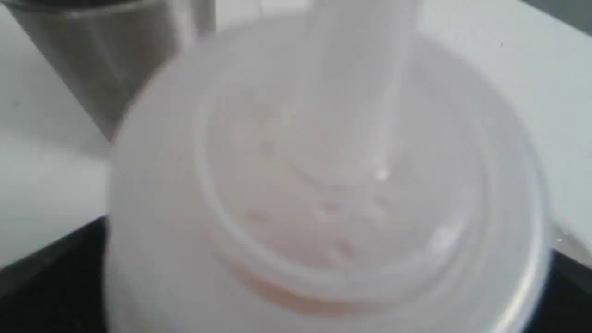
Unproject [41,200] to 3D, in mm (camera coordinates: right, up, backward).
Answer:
(-136, -23, -221)

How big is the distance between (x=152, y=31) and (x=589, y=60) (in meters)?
0.352

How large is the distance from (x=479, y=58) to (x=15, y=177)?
32.3cm

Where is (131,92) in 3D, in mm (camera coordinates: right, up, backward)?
(-65, 25, -164)

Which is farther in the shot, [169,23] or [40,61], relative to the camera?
[40,61]

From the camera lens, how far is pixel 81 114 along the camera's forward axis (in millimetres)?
252

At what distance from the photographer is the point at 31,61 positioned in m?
0.270

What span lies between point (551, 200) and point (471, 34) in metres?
0.151

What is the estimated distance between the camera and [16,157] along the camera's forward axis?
23.2cm

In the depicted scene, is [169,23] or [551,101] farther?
[551,101]

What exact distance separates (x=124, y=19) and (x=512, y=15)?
342 millimetres

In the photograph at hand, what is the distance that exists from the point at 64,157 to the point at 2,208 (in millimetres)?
40

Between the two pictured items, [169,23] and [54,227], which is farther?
[54,227]

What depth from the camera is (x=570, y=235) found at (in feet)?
0.814

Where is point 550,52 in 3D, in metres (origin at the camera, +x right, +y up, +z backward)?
(0.206, 0.085, -0.338)

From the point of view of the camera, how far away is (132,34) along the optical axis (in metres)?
0.135

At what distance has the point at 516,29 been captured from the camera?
34.9 cm

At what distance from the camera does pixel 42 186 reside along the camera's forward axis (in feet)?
0.741

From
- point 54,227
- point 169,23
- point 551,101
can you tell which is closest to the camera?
point 169,23

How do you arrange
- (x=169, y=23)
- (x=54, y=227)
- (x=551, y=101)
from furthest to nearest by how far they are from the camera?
(x=551, y=101)
(x=54, y=227)
(x=169, y=23)

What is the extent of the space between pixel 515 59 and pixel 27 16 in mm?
327

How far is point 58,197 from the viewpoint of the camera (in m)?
0.224

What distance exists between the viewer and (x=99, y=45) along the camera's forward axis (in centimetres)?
13.6
